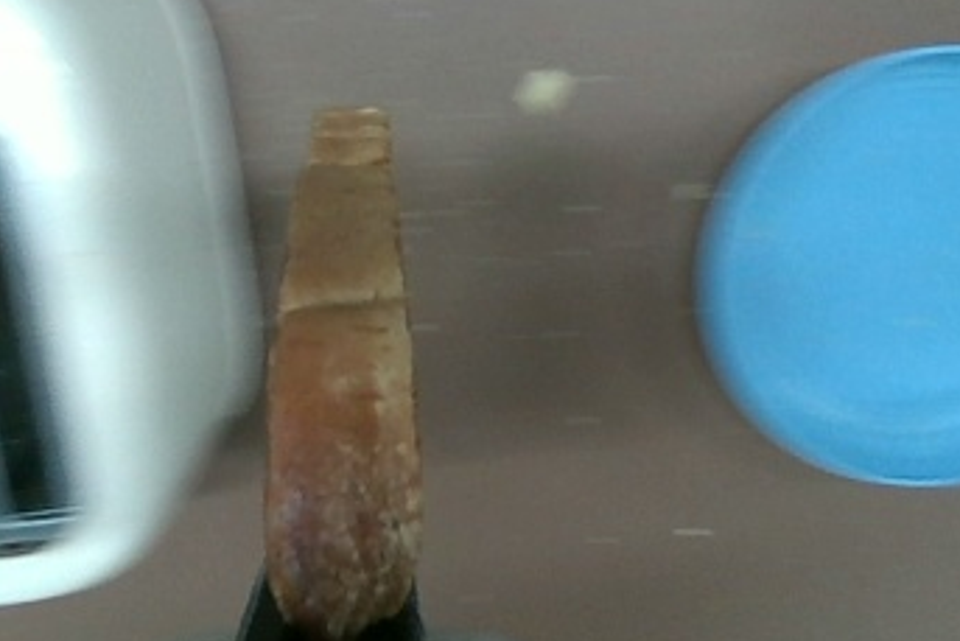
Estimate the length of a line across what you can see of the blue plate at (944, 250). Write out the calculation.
Actual size ≈ 19.8 cm
Edges: (943, 48), (943, 482)
Size in pixels = 482 - 48 = 434 px
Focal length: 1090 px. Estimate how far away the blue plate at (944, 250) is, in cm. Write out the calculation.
Distance = focal length × actual size / size in pixels = 1090 × 19.8 / 434 = 49.7 cm
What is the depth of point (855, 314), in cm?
49.3
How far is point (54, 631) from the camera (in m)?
0.549
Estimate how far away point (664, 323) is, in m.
0.504
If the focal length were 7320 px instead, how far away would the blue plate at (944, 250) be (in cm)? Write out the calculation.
Distance = focal length × actual size / size in pixels = 7320 × 19.8 / 434 = 334.0 cm
